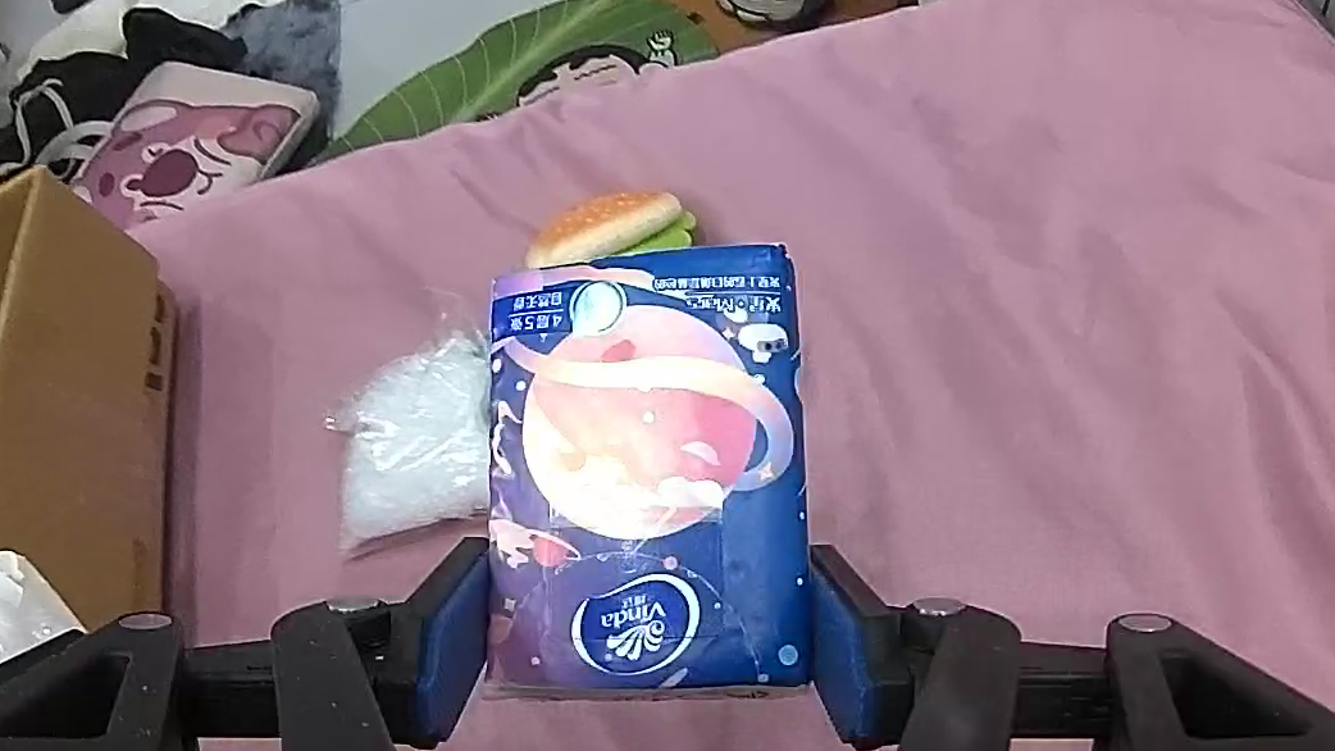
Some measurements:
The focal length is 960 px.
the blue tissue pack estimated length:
6.2cm
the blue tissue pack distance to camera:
13.4cm
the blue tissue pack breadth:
4.4cm
